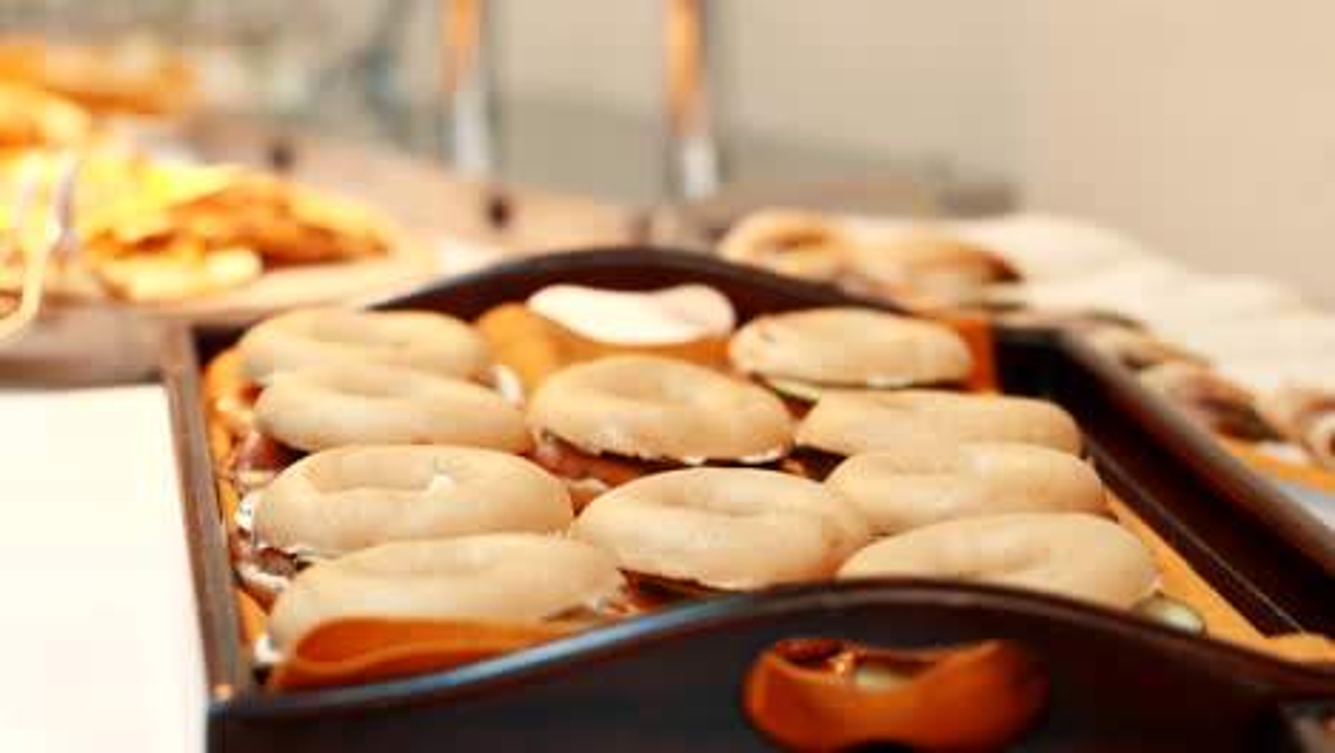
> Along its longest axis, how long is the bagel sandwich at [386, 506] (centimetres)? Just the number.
11
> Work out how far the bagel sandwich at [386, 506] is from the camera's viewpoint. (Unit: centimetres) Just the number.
93
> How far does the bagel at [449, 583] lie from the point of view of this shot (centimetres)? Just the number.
85
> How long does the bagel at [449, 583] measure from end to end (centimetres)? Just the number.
11
